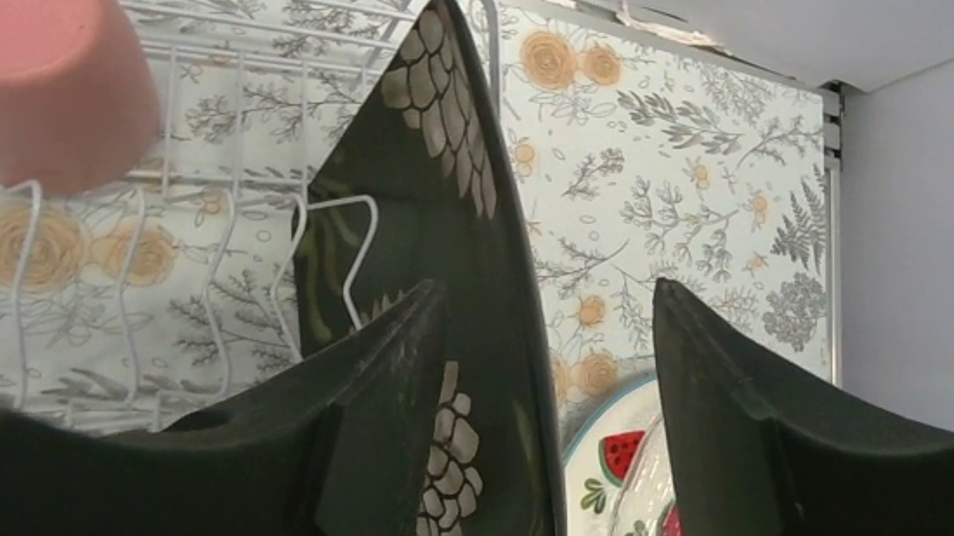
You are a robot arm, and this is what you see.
Question: would the gripper's fingertips end up beyond the pink cup after going 7.1 inches forward?
A: Yes
B: No
Answer: A

Question: gripper needs to line up with the pink cup. which way should it move sideways, left or right?
A: left
B: right
Answer: A

